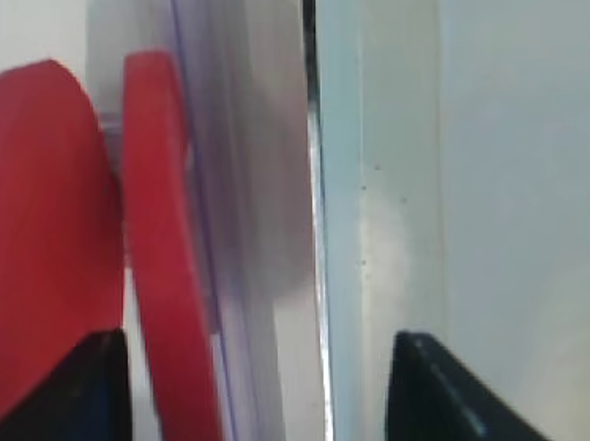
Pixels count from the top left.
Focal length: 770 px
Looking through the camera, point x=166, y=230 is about 10.0 centimetres away.
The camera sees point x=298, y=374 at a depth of 20.5 centimetres.
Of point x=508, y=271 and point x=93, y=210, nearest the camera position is point x=93, y=210.
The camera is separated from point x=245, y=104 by 16.8 centimetres.
